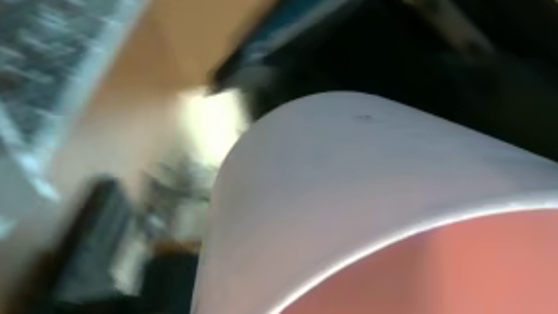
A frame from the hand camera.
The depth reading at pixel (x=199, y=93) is 1.03 m.
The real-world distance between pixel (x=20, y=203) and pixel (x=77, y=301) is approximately 0.12 m.
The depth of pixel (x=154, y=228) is 0.76 m.
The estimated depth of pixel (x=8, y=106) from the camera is 0.47 m.
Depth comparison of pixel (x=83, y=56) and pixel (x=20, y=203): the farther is pixel (x=83, y=56).
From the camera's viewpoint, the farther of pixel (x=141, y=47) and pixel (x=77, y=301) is pixel (x=141, y=47).
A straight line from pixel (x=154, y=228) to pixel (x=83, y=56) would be 0.24 m long.
